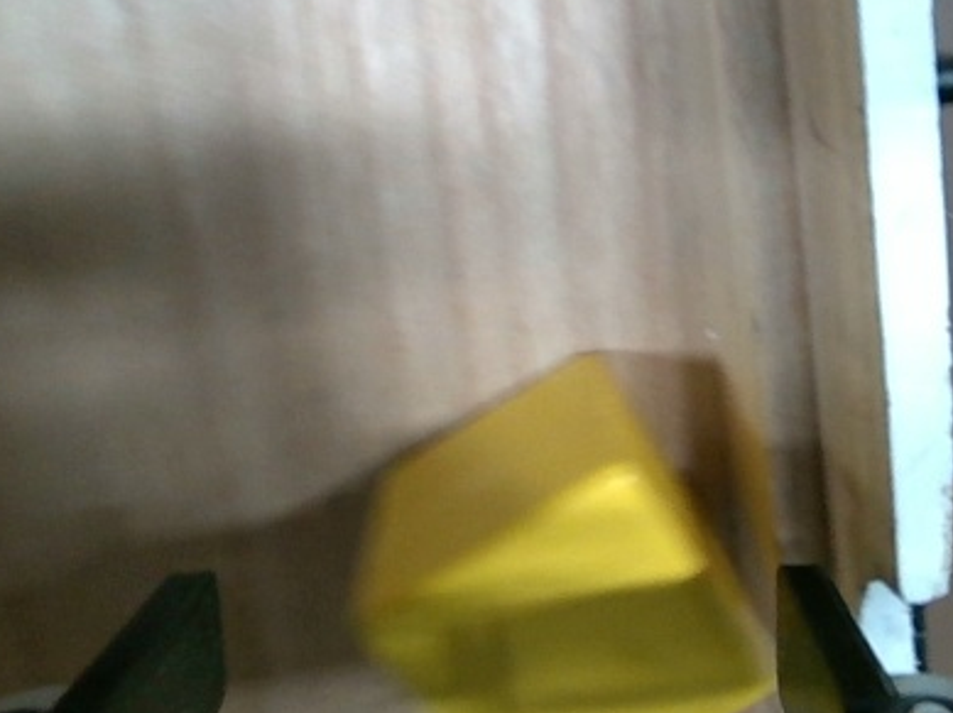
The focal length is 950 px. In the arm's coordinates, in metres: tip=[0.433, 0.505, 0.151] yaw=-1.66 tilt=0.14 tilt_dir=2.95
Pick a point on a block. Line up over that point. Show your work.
Block: pixel (547, 591)
Where the gripper would land: (499, 584)
Error right in the picture: about 0.008 m
Error up in the picture: about 0.007 m
Picture right, in the arm's axes = (cos(yaw), sin(yaw)) = (cos(-1.66), sin(-1.66)) = (-0.089, -0.996)
Picture up, in the arm's axes = (-sin(yaw), cos(yaw)) = (0.996, -0.089)
Move = error right * picture right + error up * picture up = 0.008 * (-0.089, -0.996) + 0.007 * (0.996, -0.089) = (0.006, -0.009) m
New position = tip + move = (0.433, 0.505) + (0.006, -0.009) = (0.439, 0.496) m
Distance to move = sqrt(0.006^2 + (-0.009)^2) = 0.011 m
Lined up before the move (within 0.02 m)? 0.011 < 0.02, so yes
